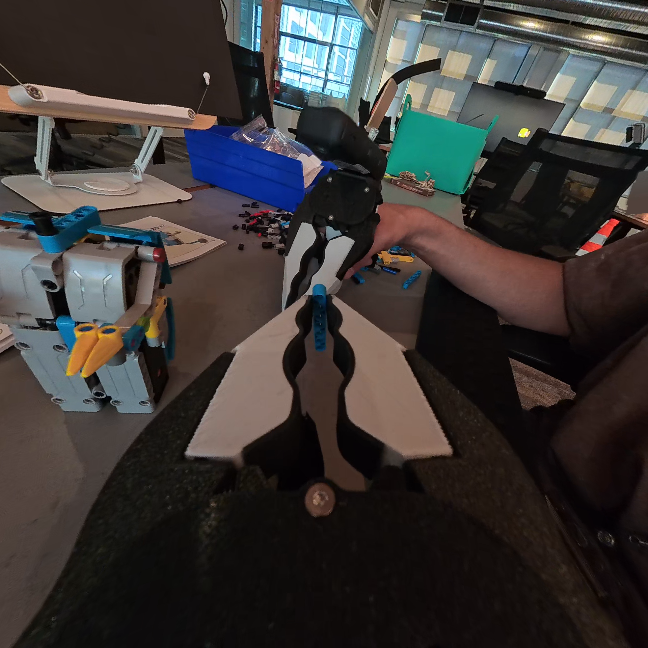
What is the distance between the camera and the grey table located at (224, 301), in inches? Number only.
11.9
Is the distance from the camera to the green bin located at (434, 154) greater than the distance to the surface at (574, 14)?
no
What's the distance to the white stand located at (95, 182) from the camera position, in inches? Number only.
18.3
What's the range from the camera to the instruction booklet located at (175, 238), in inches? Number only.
15.1
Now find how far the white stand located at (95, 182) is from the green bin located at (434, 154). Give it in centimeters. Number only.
130.1
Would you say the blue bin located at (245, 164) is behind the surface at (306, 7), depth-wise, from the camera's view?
no
